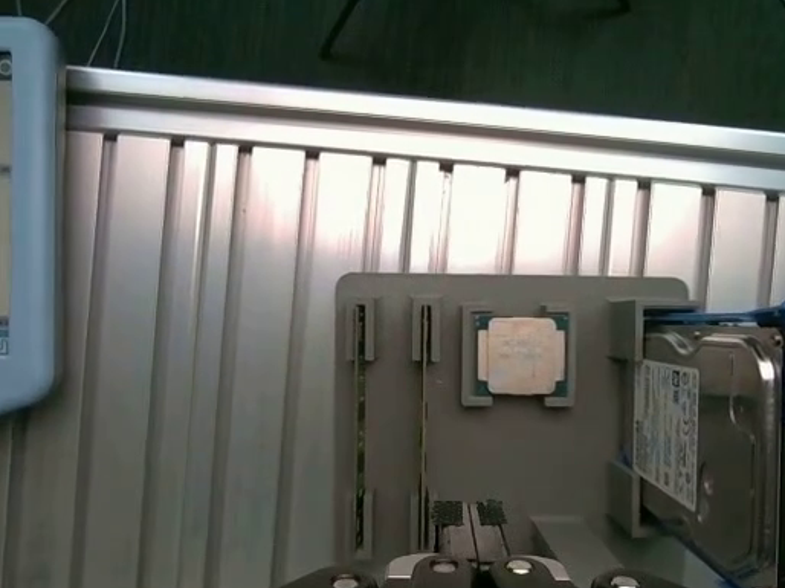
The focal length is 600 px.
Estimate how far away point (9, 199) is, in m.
0.32
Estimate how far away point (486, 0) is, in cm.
118.0
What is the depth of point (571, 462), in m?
0.35
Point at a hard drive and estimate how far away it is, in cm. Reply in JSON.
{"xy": [735, 477], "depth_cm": 22.7}
